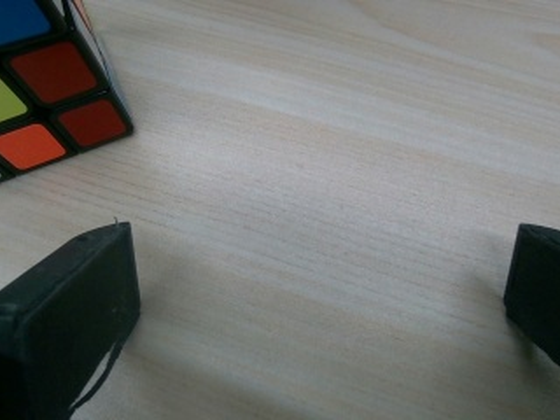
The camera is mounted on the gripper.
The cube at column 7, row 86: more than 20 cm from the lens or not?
Nope.
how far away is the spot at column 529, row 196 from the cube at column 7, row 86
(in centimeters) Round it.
14
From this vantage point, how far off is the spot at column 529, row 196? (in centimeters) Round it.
11
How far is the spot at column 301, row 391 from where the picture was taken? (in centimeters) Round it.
9
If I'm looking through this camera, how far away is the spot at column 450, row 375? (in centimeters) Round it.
9
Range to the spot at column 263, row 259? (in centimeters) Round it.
10
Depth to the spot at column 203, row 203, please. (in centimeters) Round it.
11
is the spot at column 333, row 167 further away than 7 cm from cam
Yep.
